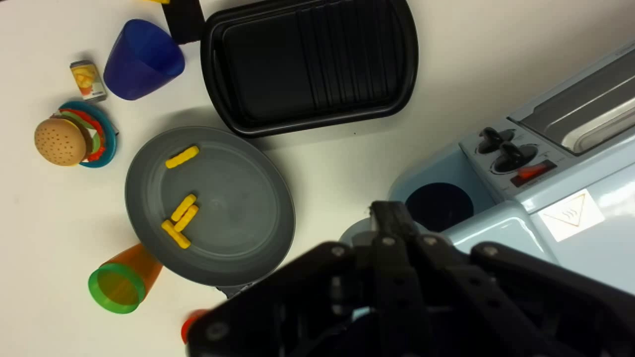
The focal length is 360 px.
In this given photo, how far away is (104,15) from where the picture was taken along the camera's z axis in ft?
1.57

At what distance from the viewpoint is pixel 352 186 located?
52.9 cm

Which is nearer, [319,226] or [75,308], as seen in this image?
[319,226]

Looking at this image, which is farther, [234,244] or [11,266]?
[11,266]

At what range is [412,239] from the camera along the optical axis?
131 millimetres

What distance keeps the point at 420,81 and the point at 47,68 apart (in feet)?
1.70

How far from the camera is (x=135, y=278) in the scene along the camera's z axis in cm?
53.4

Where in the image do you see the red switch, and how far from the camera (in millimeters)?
(532, 171), 297 millimeters

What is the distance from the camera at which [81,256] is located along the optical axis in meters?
0.65

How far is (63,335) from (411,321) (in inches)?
35.23

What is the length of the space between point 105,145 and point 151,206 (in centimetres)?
11.1

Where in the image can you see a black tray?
(307, 65)

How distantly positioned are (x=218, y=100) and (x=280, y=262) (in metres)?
0.25

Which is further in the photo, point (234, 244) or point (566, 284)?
point (234, 244)

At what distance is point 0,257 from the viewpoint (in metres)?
0.67

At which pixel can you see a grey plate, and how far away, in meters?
[238, 198], 0.553 meters

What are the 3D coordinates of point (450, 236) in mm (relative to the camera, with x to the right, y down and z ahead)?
(106, 46, 293)

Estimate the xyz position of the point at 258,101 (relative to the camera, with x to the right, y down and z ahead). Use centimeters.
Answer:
(-8.2, -10.7, 49.7)

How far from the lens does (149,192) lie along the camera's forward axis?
0.55m

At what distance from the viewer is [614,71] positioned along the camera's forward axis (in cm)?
35.9
